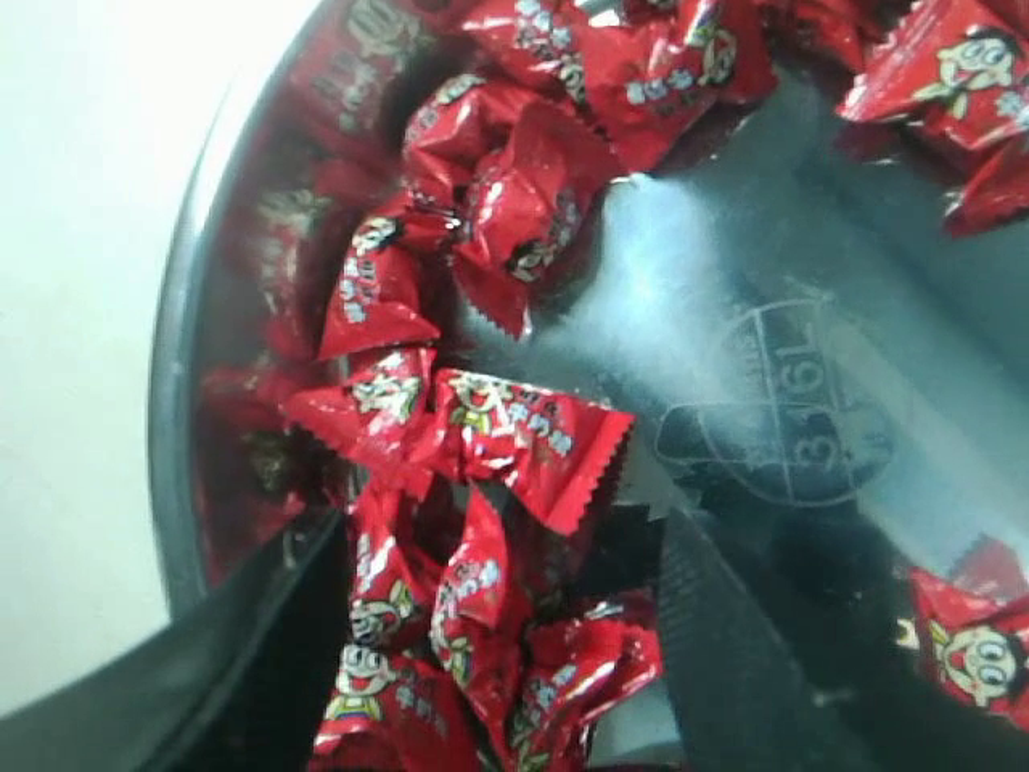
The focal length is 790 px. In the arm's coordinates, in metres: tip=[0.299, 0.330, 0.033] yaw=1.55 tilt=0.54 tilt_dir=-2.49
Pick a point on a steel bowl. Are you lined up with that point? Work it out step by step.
Steel bowl: at (772, 404)
Going straight down, the gripper lands at: (555, 537)
Offset right in the image ≈ 0.036 m
Offset up in the image ≈ 0.025 m
Image right, in the arm's axes = (cos(yaw), sin(yaw)) = (cos(1.55), sin(1.55)) = (0.021, 1.000)
Image up, in the arm's axes = (-sin(yaw), cos(yaw)) = (-1.000, 0.021)
Move = offset right · image right + offset up · image up = 0.036 · (0.021, 1.000) + 0.025 · (-1.000, 0.021) = (-0.024, 0.037) m
New position = tip + move = (0.299, 0.330) + (-0.024, 0.037) = (0.275, 0.367) m
Distance to move = √((-0.024)² + 0.037²) = 0.044 m
Lined up (within 0.02 m)? 0.044 ≥ 0.02, so no
